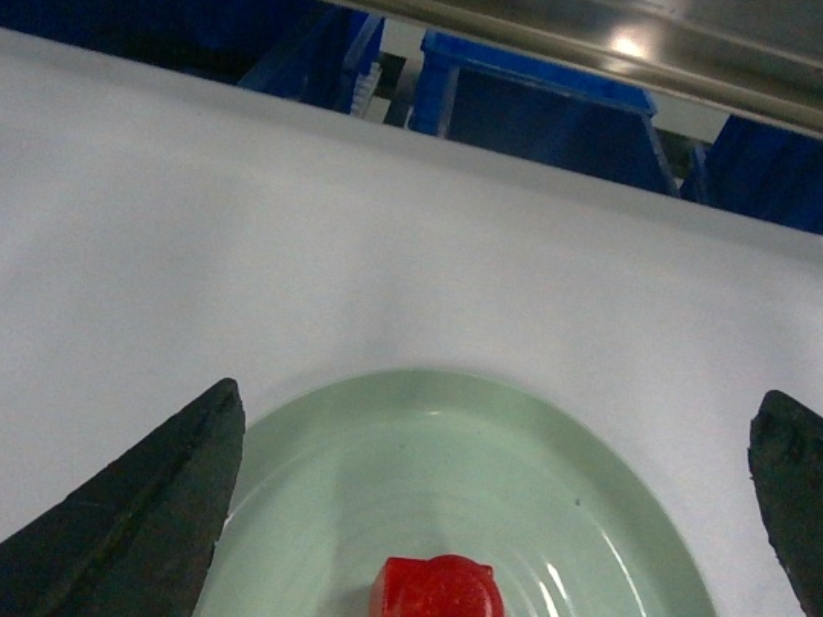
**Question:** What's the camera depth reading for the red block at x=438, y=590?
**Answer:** About 0.146 meters from the camera.

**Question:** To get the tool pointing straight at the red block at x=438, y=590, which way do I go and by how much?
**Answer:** It needs 0.010 meters left and 0.071 meters down.

